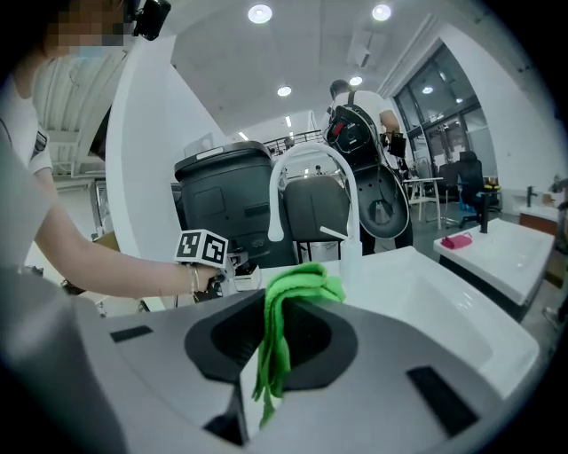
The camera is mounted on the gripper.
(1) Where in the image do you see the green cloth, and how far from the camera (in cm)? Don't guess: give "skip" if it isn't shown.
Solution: 275,306, 8.9 centimeters
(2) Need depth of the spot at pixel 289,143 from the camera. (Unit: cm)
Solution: Roughly 511.5 centimeters
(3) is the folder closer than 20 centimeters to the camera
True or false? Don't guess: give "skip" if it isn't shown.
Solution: skip
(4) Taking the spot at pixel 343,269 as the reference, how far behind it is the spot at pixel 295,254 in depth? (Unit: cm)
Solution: Roughly 41.8 centimeters
